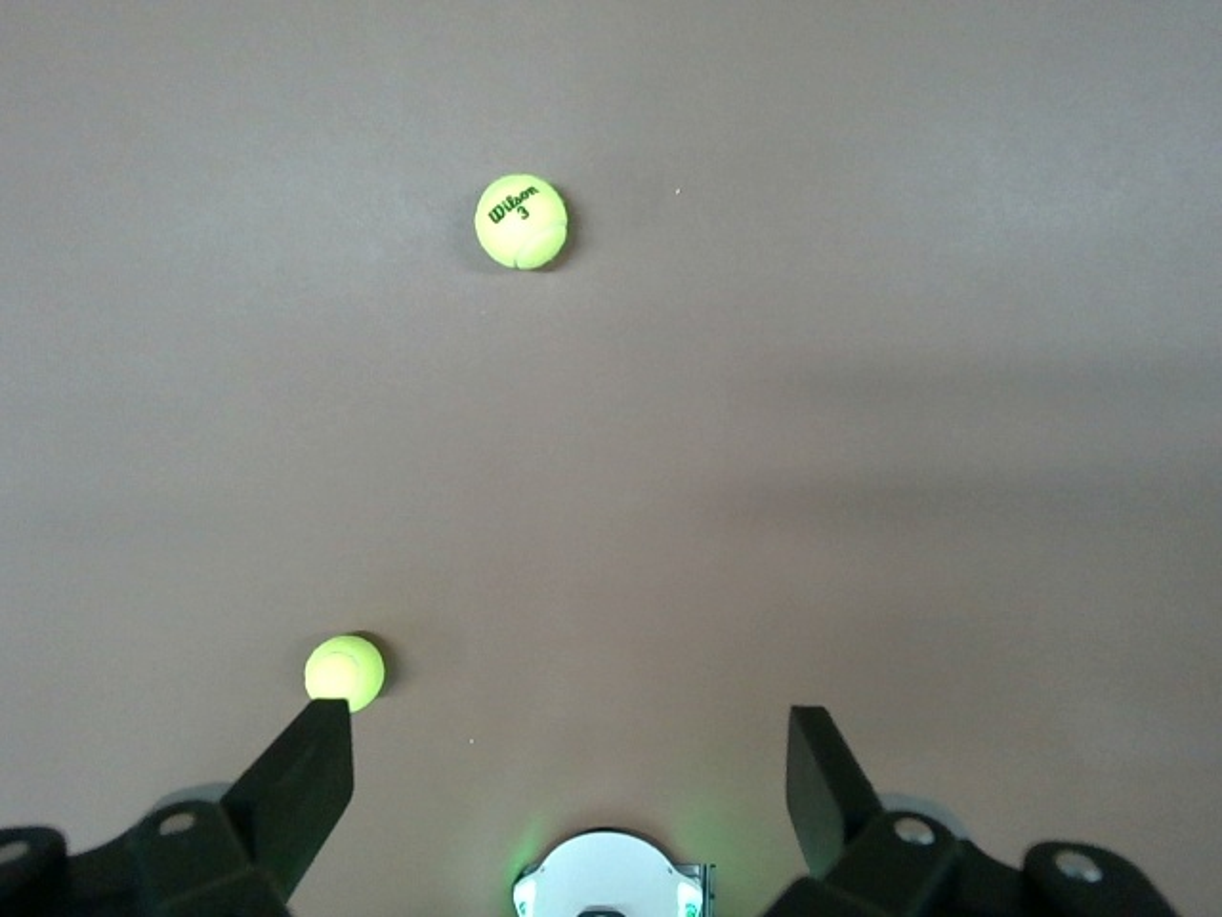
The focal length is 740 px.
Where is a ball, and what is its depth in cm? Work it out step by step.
Pixel: (520, 214)
Edges: (520, 174), (520, 268)
Span in pixels = 268 − 174 = 94 px
Physical span ≈ 6.7 cm
Depth = focal length × physical span / span in pixels = 740 × 6.7 / 94 = 52.7 cm
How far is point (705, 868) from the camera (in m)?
0.739
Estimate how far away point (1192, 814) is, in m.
0.706
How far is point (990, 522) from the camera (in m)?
0.643
